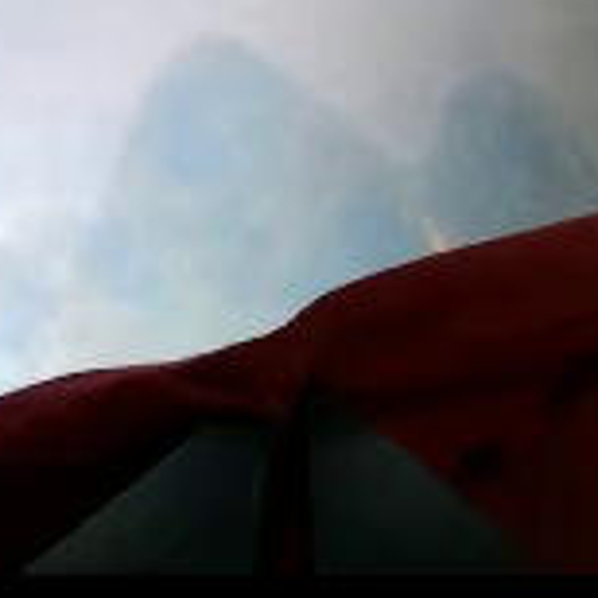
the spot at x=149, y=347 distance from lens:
29.4 cm.
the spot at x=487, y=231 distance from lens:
38.2 cm.
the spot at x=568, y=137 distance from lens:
43.0 cm.
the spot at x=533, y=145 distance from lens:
41.7 cm.
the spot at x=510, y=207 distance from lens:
39.4 cm.
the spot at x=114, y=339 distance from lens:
28.9 cm.
